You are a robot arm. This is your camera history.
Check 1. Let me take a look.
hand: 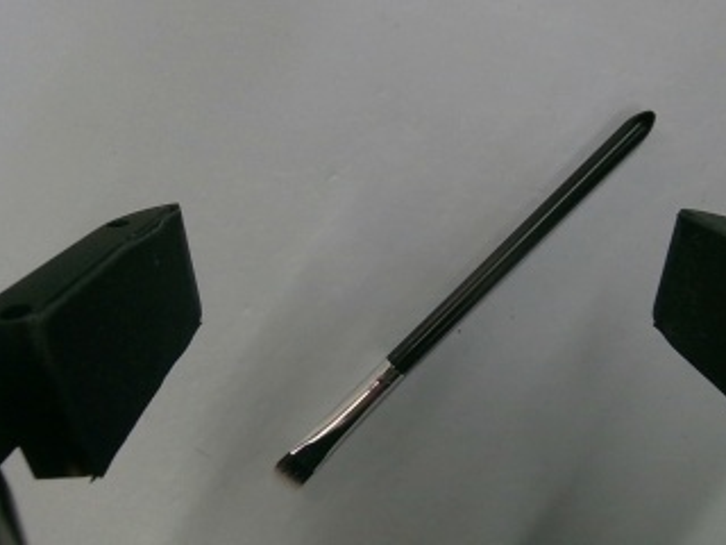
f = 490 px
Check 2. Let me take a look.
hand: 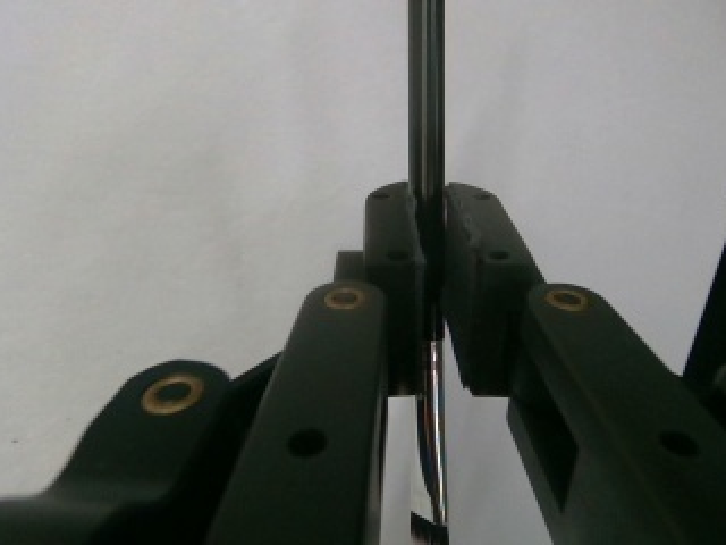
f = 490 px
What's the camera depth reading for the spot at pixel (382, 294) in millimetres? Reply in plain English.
It's 82 millimetres away.

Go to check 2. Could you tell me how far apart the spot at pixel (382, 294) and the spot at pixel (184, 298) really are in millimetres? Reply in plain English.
My estimate is 106 millimetres.

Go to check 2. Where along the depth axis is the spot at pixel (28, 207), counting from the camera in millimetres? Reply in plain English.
That's 178 millimetres.

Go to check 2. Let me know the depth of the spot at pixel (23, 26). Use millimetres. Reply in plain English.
The depth is 200 millimetres.

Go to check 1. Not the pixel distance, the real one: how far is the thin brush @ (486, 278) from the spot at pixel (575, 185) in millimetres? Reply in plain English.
Roughly 37 millimetres in a straight line.

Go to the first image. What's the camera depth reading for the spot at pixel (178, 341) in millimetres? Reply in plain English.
Maybe 89 millimetres.

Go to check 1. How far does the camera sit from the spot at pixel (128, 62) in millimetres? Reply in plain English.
Estimated at 151 millimetres.

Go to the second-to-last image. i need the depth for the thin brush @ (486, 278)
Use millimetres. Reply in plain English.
Maybe 140 millimetres.

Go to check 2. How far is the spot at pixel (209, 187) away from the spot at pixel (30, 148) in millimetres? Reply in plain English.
67 millimetres or so.

